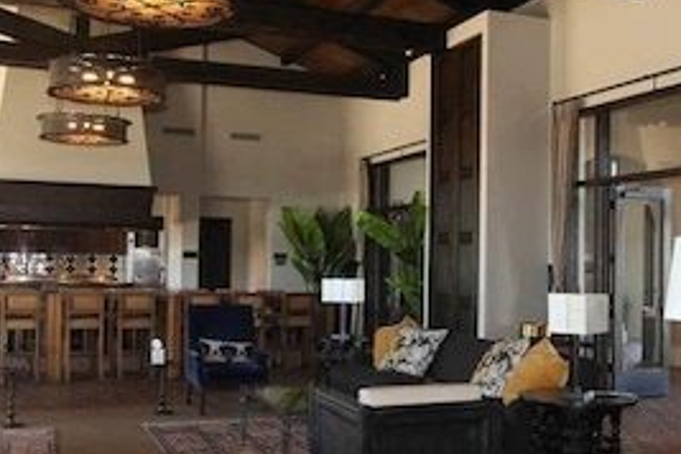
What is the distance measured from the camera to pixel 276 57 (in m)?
13.2

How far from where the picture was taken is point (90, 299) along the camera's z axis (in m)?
10.1

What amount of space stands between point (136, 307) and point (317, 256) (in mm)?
2916

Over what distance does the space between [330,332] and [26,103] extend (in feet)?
17.3

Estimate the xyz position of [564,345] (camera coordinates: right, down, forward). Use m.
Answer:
(2.09, 1.10, 7.99)

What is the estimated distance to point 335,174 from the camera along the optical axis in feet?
45.7

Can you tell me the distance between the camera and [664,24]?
7.12m

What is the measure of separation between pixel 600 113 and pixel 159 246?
8208 millimetres

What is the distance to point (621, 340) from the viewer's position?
8545 millimetres

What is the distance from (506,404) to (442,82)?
211 inches

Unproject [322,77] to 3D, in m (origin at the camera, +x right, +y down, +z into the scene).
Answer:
(-0.23, -2.00, 11.71)

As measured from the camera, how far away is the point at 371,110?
12857 millimetres

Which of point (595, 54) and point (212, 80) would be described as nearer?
point (595, 54)

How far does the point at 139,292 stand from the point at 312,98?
475cm

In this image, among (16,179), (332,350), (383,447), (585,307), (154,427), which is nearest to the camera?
(383,447)

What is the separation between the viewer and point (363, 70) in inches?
481

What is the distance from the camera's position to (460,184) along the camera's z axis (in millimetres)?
9197

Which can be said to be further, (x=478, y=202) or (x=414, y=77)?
(x=414, y=77)

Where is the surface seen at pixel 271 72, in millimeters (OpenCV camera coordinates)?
(-916, -2084, 11815)

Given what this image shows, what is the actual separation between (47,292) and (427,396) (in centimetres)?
703

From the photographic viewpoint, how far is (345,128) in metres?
13.9

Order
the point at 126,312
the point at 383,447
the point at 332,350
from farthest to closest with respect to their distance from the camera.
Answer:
the point at 126,312, the point at 332,350, the point at 383,447
